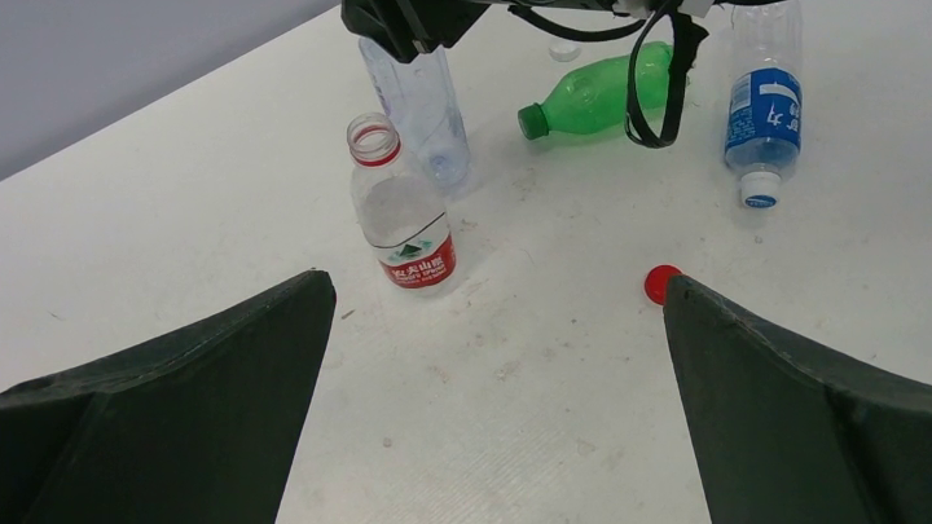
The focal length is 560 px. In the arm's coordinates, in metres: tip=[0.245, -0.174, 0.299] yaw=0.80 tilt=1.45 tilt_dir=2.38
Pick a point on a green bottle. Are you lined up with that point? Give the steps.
Green bottle: pixel (581, 109)
Where the gripper would land, going straight down: (530, 464)
Error right in the picture: about 0.048 m
Error up in the picture: about 0.292 m
Picture right, in the arm's axes = (cos(yaw), sin(yaw)) = (cos(0.80), sin(0.80)) = (0.697, 0.717)
Picture up, in the arm's axes = (-sin(yaw), cos(yaw)) = (-0.717, 0.697)
Move = error right * picture right + error up * picture up = 0.048 * (0.697, 0.717) + 0.292 * (-0.717, 0.697) = (-0.176, 0.238) m
Goal = tip + move = (0.245, -0.174) + (-0.176, 0.238) = (0.069, 0.064) m
Distance to move = sqrt((-0.176)^2 + 0.238^2) = 0.296 m
Lined up (within 0.02 m)? 0.296 >= 0.02, so no
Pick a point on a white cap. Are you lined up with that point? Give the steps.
White cap: pixel (760, 181)
Where the gripper would land, going straight down: (530, 464)
Error right in the picture: about 0.194 m
Error up in the picture: about 0.215 m
Picture right, in the arm's axes = (cos(yaw), sin(yaw)) = (cos(0.80), sin(0.80)) = (0.697, 0.717)
Picture up, in the arm's axes = (-sin(yaw), cos(yaw)) = (-0.717, 0.697)
Move = error right * picture right + error up * picture up = 0.194 * (0.697, 0.717) + 0.215 * (-0.717, 0.697) = (-0.019, 0.289) m
Goal = tip + move = (0.245, -0.174) + (-0.019, 0.289) = (0.226, 0.115) m
Distance to move = sqrt((-0.019)^2 + 0.289^2) = 0.290 m
Lined up (within 0.02 m)? 0.290 >= 0.02, so no
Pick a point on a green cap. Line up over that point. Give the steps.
Green cap: pixel (532, 117)
Where the gripper would land, going straight down: (530, 464)
Error right in the picture: about 0.004 m
Error up in the picture: about 0.287 m
Picture right, in the arm's axes = (cos(yaw), sin(yaw)) = (cos(0.80), sin(0.80)) = (0.697, 0.717)
Picture up, in the arm's axes = (-sin(yaw), cos(yaw)) = (-0.717, 0.697)
Move = error right * picture right + error up * picture up = 0.004 * (0.697, 0.717) + 0.287 * (-0.717, 0.697) = (-0.203, 0.203) m
Goal = tip + move = (0.245, -0.174) + (-0.203, 0.203) = (0.042, 0.029) m
Distance to move = sqrt((-0.203)^2 + 0.203^2) = 0.287 m
Lined up before the move (within 0.02 m)? 0.287 >= 0.02, so no
